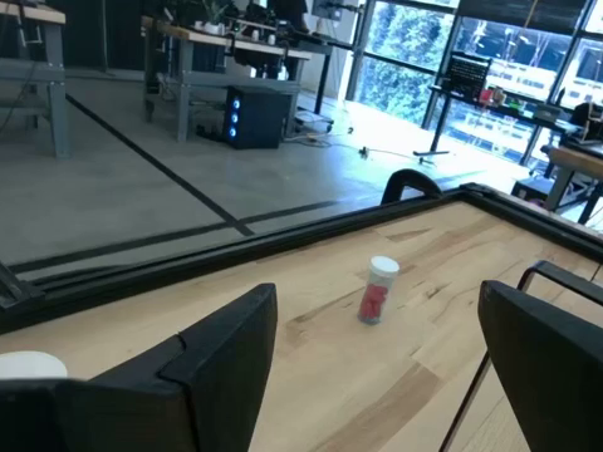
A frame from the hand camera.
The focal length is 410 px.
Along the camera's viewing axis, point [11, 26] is 2089 millimetres out.
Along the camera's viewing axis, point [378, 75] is 4249 millimetres out.
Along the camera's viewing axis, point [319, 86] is 4032 millimetres out.
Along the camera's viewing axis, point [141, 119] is 3488 millimetres out.
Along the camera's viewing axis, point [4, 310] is 307 millimetres out.
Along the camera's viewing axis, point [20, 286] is 317 millimetres out.
